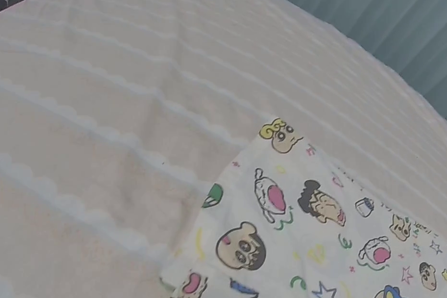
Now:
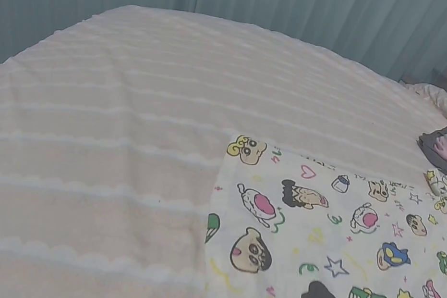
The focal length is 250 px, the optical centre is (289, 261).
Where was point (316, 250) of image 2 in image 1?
[312, 270]
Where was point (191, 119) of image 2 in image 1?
[231, 91]
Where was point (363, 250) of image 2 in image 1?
[363, 287]
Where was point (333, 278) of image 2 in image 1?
out of view
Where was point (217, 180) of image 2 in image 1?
[237, 156]
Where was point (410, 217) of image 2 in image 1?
[424, 266]
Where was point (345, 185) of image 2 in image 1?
[369, 210]
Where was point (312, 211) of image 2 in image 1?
[324, 225]
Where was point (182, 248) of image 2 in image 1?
[166, 221]
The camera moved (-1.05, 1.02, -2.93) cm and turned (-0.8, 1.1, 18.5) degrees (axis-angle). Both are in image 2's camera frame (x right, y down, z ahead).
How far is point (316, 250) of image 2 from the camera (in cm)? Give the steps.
Same point in image 1: (312, 270)
Lens distortion: small
Without the rotation = (312, 270) rotated by (0.8, -1.1, -18.5) degrees = (308, 260)
Parallax in y = 260 − 250 = 10 px
Pixels from centre = 260 − 261 = -1 px
Depth = (focal length × move down − pixels from centre × move ahead) ÷ parallax = (250 × 1.02 − (-1) × (-2.93)) ÷ 10 = (255 − 2.93) ÷ 10 = 252.07 ÷ 10 = 25.2 cm
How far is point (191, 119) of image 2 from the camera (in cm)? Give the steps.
Same point in image 1: (231, 91)
Lens distortion: too large to triangulate
Depth by eye ≈ 30.8 cm
